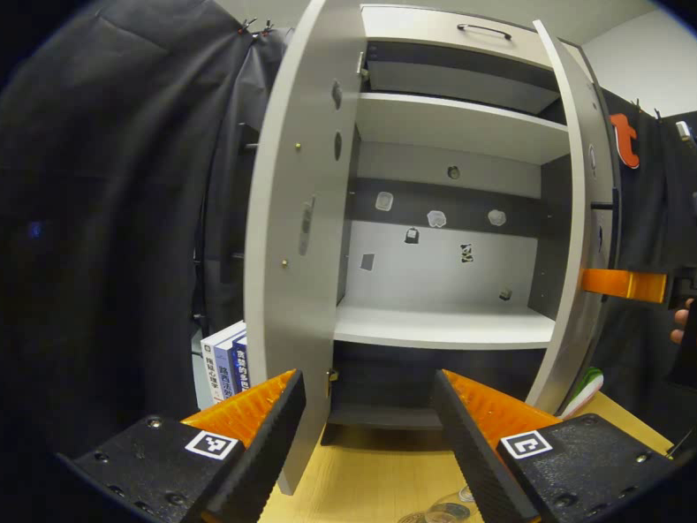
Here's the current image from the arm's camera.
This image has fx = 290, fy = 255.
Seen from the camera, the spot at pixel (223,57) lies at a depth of 56.0 cm.
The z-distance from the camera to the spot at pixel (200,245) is 68.7 cm.
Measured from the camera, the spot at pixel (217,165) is 67.7 cm away.
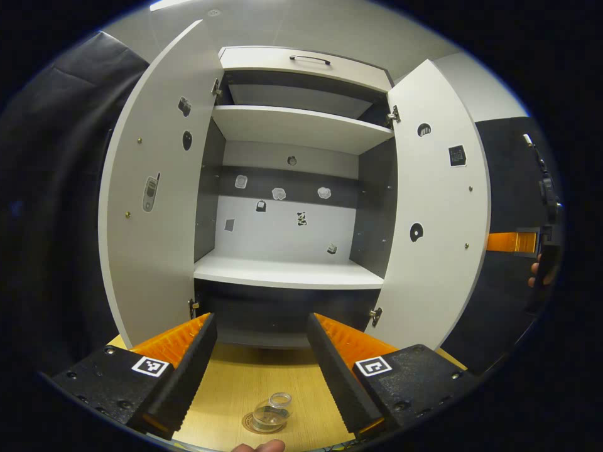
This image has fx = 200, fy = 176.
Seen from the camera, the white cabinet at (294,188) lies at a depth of 66.7 cm.
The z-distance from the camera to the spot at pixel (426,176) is 34.6 cm.
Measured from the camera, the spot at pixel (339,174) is 69.7 cm away.
